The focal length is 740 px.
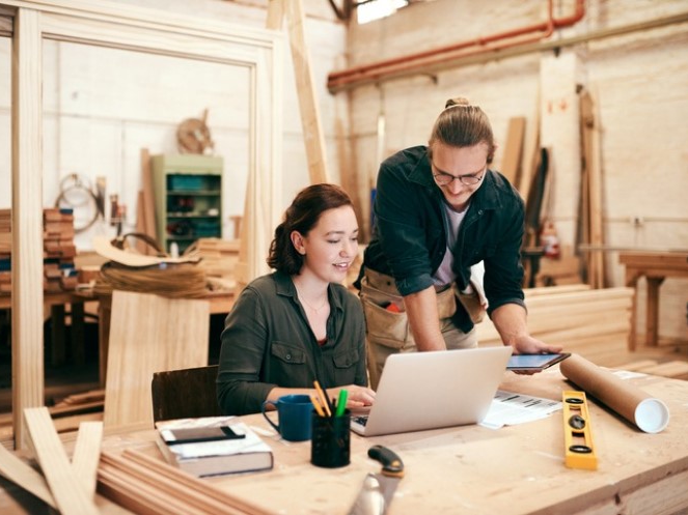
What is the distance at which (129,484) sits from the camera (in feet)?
4.51

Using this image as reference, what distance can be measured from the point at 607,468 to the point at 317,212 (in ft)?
3.84

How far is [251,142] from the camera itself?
4.24 m

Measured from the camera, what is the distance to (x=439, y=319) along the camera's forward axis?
280cm

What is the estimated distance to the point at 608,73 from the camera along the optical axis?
8.38m

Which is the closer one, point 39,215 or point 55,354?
point 39,215

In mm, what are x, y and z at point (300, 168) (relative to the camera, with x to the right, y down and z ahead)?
(-695, -1424, 11867)

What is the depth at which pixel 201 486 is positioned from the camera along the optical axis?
1317mm

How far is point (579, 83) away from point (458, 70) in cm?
207

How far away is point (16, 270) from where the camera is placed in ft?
11.5

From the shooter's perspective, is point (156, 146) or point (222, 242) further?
point (156, 146)

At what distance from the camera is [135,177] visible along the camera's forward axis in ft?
34.2

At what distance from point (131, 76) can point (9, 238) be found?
276 inches

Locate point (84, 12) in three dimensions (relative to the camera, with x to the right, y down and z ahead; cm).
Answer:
(-124, -117, 356)

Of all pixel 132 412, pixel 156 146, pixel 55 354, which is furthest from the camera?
pixel 156 146

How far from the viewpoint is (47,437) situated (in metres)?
1.60

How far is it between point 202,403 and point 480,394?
0.91 m

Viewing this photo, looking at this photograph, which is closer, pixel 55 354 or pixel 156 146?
pixel 55 354

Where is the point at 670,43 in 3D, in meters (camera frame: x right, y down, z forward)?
(3.42, -2.25, 7.75)

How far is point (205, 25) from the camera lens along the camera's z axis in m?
3.91

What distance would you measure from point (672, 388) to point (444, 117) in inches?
44.8

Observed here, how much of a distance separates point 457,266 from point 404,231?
31cm

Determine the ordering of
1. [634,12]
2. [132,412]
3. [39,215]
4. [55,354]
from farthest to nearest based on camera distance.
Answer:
1. [634,12]
2. [55,354]
3. [132,412]
4. [39,215]
